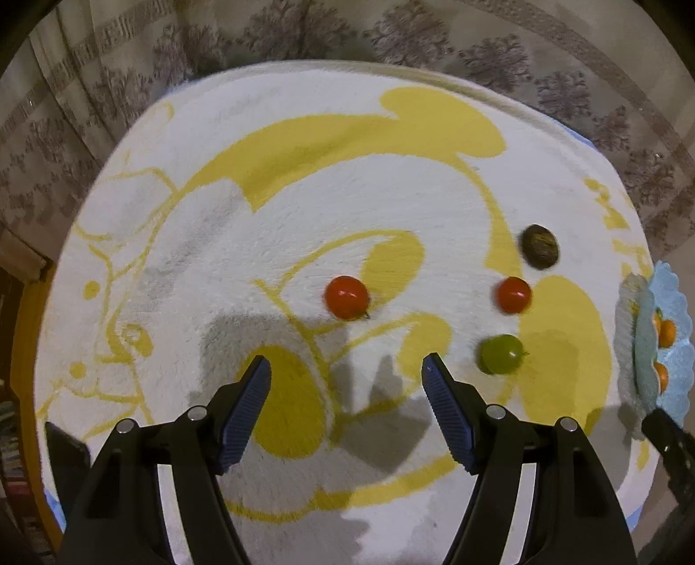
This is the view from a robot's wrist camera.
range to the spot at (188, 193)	193 mm.
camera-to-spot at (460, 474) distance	139 mm.
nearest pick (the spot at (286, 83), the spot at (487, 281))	The spot at (487, 281).
